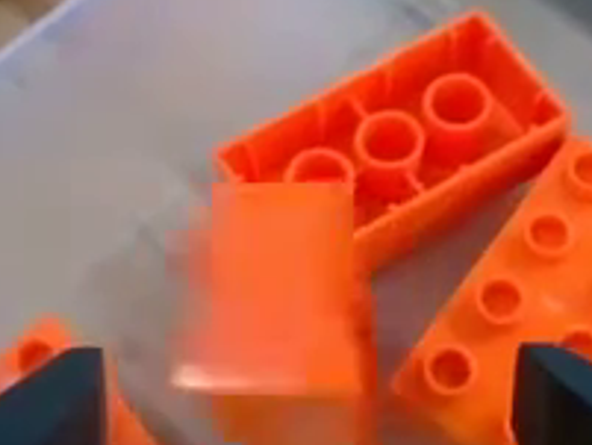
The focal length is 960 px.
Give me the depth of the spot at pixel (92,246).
~20.6 cm
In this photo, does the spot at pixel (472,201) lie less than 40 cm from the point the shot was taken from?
yes
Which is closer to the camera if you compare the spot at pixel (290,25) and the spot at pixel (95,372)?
the spot at pixel (95,372)
